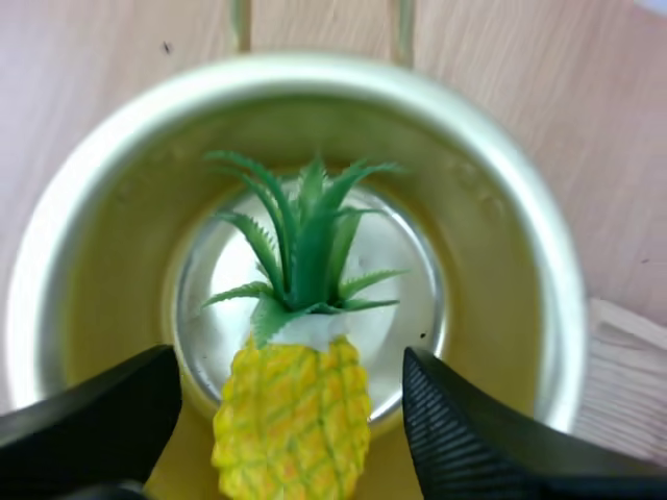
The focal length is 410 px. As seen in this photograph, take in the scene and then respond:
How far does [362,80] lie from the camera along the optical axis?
118 millimetres

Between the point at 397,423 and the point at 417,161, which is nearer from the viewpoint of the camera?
the point at 417,161

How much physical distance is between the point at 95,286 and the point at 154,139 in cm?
5.2

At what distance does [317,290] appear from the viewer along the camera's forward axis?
139 millimetres

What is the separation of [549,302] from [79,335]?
0.471 feet

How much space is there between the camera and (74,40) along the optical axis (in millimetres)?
189

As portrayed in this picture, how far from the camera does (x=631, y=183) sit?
0.642ft

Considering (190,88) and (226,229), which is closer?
(190,88)

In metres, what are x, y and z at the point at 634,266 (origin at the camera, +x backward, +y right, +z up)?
(-0.194, 0.145, -0.006)

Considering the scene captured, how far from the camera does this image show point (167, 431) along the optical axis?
0.354ft

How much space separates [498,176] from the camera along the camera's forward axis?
0.119 metres

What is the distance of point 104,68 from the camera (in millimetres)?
189

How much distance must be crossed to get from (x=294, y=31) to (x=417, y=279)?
5.21 inches

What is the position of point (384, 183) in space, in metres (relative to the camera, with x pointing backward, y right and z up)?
(-0.176, 0.021, 0.031)

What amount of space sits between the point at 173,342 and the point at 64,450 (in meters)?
0.107

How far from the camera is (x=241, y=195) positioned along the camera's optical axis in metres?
0.177

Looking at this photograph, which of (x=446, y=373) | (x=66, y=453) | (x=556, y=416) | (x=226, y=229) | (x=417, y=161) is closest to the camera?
(x=66, y=453)

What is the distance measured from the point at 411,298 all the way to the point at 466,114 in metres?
0.091

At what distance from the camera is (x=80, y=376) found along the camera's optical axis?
0.123 metres

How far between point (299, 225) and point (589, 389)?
0.153 metres

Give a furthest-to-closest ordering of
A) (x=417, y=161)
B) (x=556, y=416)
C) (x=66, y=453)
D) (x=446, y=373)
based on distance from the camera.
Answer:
(x=417, y=161), (x=556, y=416), (x=446, y=373), (x=66, y=453)

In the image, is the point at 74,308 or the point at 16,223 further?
the point at 16,223

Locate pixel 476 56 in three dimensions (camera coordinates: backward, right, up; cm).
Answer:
(-19.6, 6.9, 9.7)
